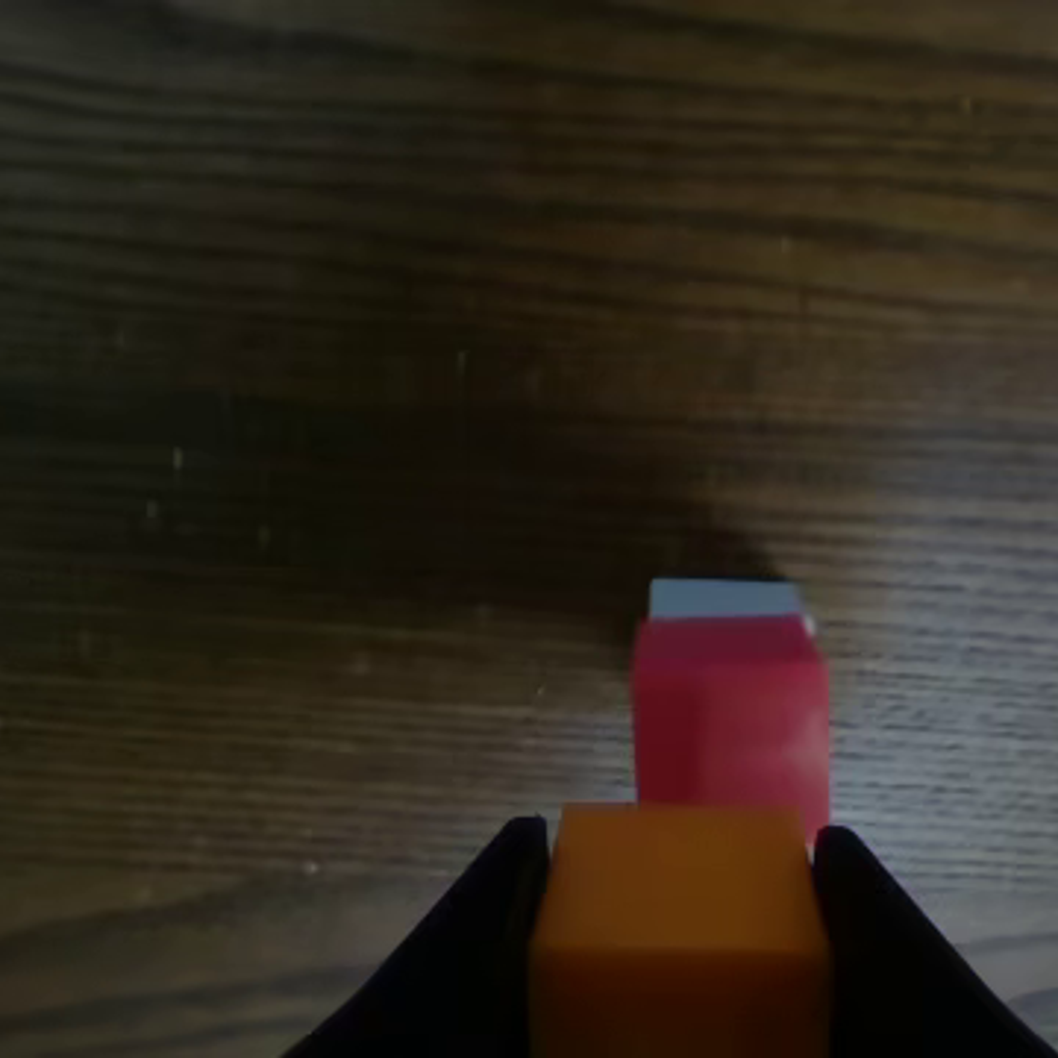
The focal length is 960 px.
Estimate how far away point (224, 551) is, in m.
0.172
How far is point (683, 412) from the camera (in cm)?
16.9
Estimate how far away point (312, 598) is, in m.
0.173
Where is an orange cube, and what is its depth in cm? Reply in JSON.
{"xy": [677, 938], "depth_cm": 8.0}
